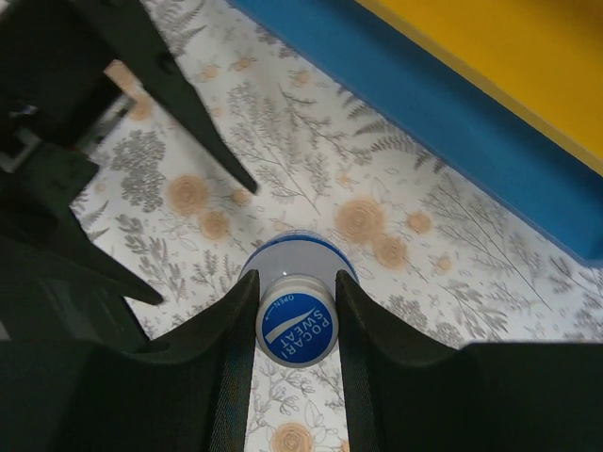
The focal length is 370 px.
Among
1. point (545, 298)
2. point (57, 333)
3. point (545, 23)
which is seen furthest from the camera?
point (57, 333)

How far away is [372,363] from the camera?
0.072 m

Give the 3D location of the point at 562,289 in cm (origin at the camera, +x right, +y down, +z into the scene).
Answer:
(24.0, 5.5, 33.6)

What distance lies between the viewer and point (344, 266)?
6.73 inches

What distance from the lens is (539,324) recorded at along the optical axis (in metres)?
0.336

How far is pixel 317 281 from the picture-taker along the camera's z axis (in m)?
0.134

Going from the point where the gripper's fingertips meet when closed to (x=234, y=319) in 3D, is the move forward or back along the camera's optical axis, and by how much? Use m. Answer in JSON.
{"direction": "back", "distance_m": 0.056}

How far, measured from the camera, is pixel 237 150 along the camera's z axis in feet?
1.206

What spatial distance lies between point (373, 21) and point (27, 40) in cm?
30.9

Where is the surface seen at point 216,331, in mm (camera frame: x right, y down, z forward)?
(-20, 23, 84)

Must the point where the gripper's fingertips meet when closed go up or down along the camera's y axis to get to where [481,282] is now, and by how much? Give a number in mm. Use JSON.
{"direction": "down", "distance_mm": 30}

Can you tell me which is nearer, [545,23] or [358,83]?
[545,23]

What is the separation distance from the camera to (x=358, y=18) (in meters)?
0.355

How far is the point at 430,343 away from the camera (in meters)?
0.077

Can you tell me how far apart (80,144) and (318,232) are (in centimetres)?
21.6

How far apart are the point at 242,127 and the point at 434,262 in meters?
0.227

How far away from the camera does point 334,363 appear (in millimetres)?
348

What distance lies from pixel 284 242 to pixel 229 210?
0.203 meters

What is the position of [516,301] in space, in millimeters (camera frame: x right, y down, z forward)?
(198, 66, 339)

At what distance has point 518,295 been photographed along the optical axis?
339 mm

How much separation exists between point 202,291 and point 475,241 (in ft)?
0.869

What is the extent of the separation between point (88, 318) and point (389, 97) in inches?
14.48

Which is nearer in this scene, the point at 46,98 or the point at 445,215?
the point at 46,98

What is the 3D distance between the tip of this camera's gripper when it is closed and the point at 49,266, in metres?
0.112

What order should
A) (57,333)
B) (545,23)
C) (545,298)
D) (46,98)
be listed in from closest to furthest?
(46,98) < (545,23) < (545,298) < (57,333)

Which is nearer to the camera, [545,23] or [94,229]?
[545,23]

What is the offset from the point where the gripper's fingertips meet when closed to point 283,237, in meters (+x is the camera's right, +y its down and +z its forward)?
(-0.008, -0.015, 0.028)
